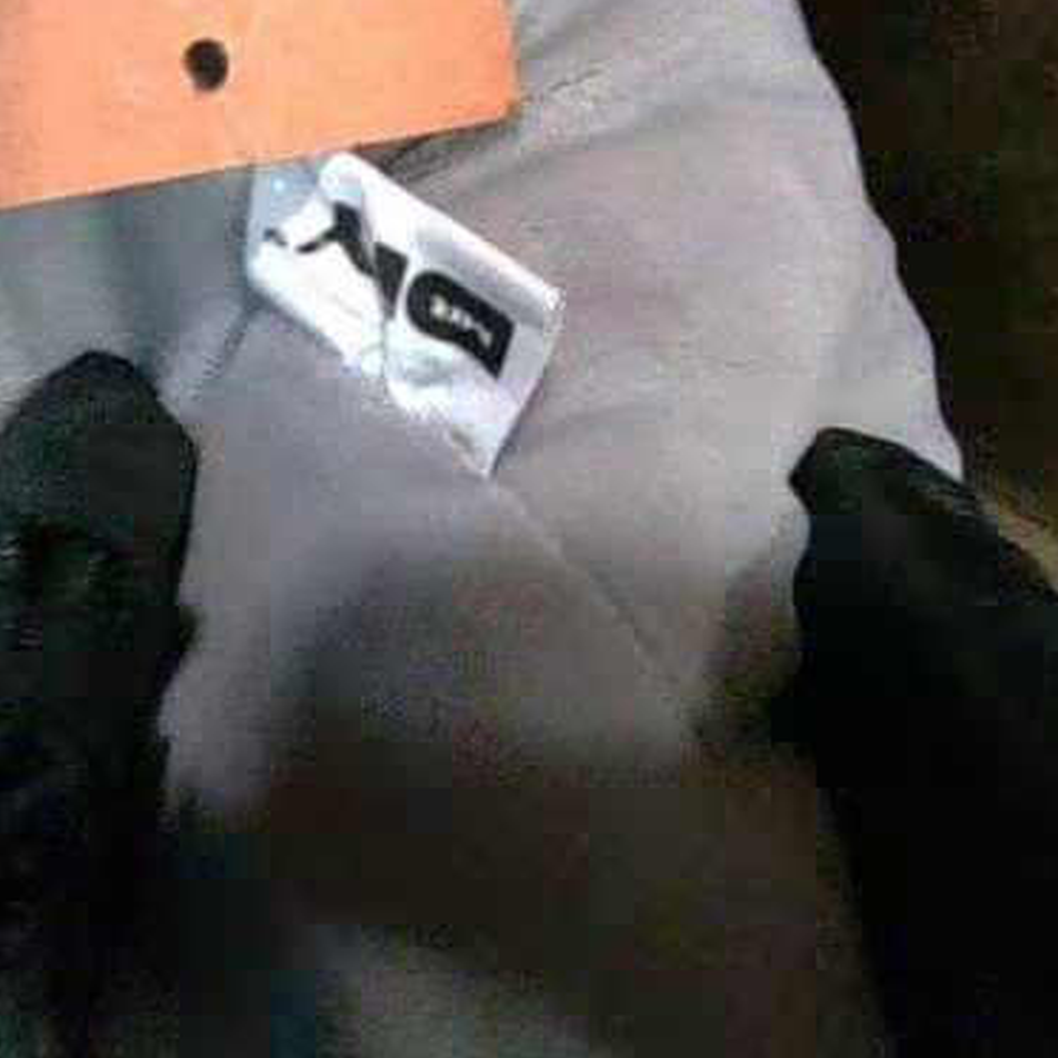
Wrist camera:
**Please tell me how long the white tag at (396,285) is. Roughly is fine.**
30 mm.

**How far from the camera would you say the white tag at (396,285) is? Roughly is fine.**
103 mm.

